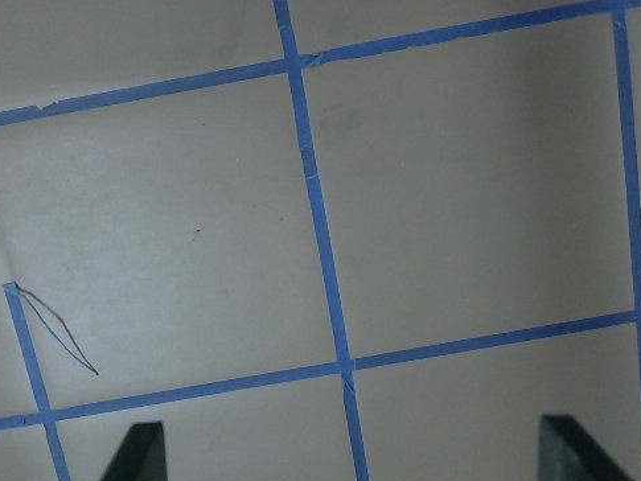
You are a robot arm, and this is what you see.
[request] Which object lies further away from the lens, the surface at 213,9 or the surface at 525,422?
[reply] the surface at 525,422
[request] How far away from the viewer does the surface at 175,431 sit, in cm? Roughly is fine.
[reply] 51 centimeters
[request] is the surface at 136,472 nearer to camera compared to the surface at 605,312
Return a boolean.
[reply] true
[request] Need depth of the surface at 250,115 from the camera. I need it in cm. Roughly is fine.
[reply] 45 centimeters
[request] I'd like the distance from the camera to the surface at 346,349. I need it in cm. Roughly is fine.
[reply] 50 centimeters
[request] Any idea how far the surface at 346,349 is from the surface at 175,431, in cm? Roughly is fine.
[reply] 16 centimeters
